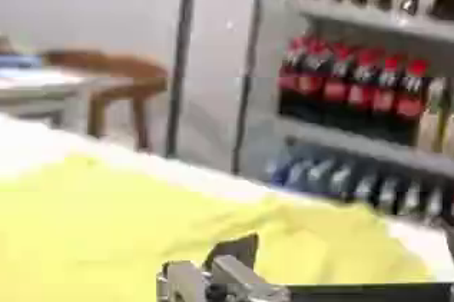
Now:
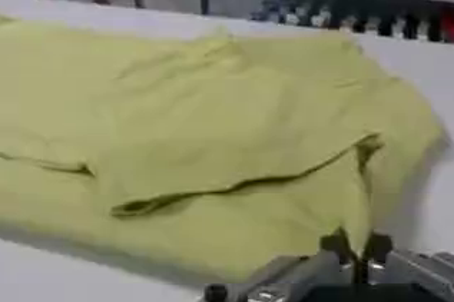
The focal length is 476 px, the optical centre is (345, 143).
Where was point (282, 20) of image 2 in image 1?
[306, 172]
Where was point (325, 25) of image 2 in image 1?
[346, 181]
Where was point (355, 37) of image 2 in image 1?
[380, 214]
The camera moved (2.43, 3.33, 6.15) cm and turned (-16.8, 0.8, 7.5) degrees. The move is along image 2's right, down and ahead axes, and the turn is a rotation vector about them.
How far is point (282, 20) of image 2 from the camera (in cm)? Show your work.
In image 1: (306, 172)
Lens distortion: small
Without the rotation = (306, 172) rotated by (16.8, -0.8, -7.5) degrees = (293, 36)
Shift in y = 36 - 20 = 16 px
Pixels from centre = 36 - 143 = -107 px
Depth = (focal length * move down - pixels from centre * move ahead) / shift = (476 * 3.33 - (-107) * 6.15) / 16 = (1585.08 - (-658.05)) / 16 = 2243.13 / 16 = 140.2 cm
